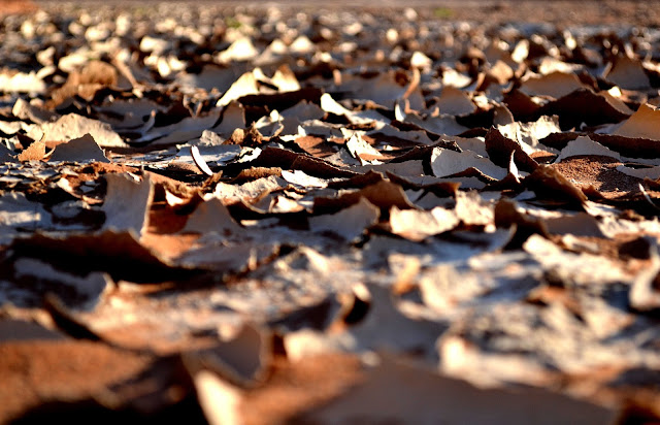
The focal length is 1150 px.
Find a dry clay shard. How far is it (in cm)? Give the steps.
Pixel: (127, 202)
Edge pixels: (125, 229), (129, 174)
Size in pixels = sqrt((129 - 125)^2 + (229 - 174)^2) = 55 px
True size: about 3.5 cm
Distance = focal length * true size / size in pixels = 1150 * 3.5 / 55 = 73.2 cm
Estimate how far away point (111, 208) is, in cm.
74.5
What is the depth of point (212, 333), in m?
0.586
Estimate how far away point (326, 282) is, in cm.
63.8
